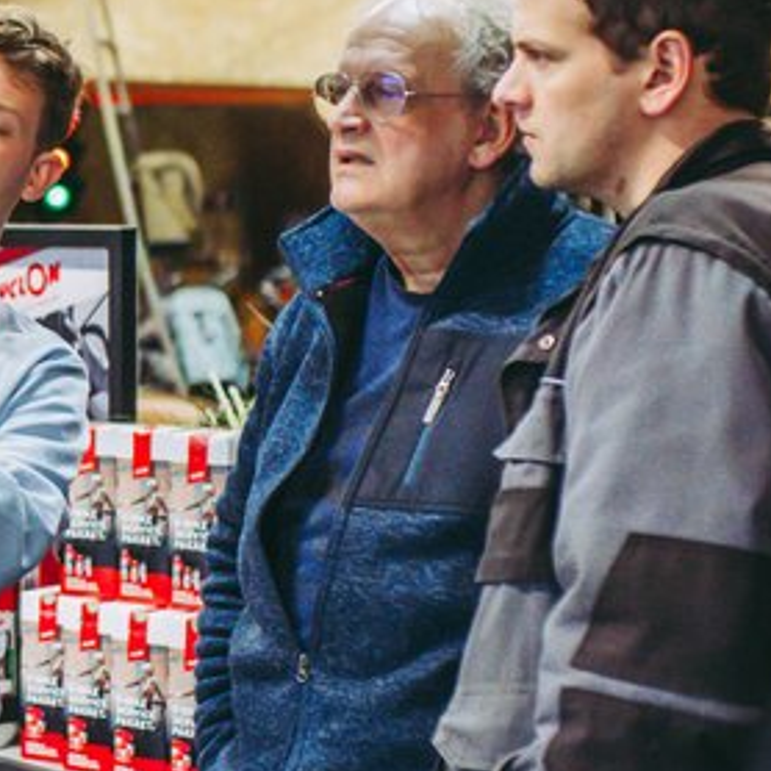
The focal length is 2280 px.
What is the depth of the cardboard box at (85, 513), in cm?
335.5
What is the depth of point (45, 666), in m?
3.387
